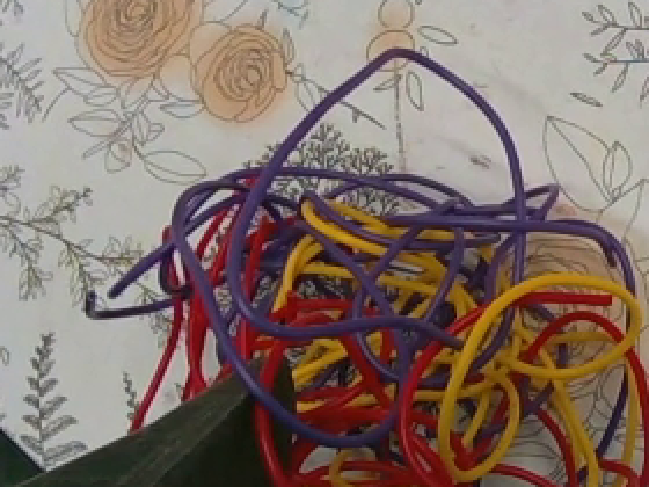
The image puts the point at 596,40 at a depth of 20 centimetres.
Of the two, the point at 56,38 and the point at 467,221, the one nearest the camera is the point at 467,221.
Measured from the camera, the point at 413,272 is 18 centimetres away.
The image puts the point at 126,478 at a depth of 10 centimetres.
